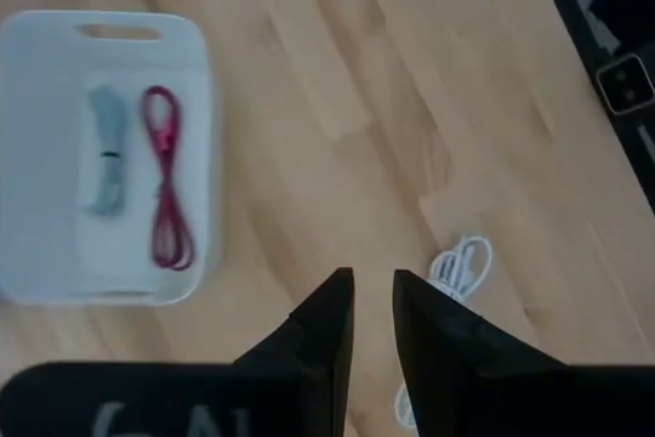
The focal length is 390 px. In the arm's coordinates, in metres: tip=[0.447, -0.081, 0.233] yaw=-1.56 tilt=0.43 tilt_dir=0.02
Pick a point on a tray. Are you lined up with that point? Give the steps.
Tray: pixel (26, 145)
Going straight down, the gripper lands at: (357, 265)
Error right in the image ≈ -0.235 m
Error up in the image ≈ 0.086 m
Image right, in the arm's axes = (cos(yaw), sin(yaw)) = (cos(-1.56), sin(-1.56)) = (0.011, -1.000)
Image up, in the arm's axes = (-sin(yaw), cos(yaw)) = (1.000, 0.011)
Move = error right * image right + error up * image up = -0.235 * (0.011, -1.000) + 0.086 * (1.000, 0.011) = (0.083, 0.236) m
New position = tip + move = (0.447, -0.081) + (0.083, 0.236) = (0.530, 0.155) m
Distance to move = sqrt(0.083^2 + 0.236^2) = 0.250 m
Lined up (within 0.02 m)? 0.250 >= 0.02, so no
